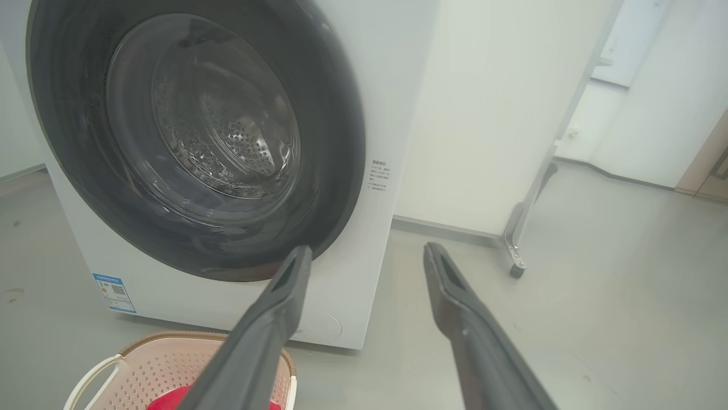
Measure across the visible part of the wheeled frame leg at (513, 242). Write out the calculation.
Actual size ≈ 25.9 cm
Opposite edges: (512, 211), (515, 278)
Apparent size = √((515 - 512)² + (278 - 211)²) = 67 px
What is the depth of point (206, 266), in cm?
48.7
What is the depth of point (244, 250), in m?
0.475
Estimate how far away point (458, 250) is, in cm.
106.5
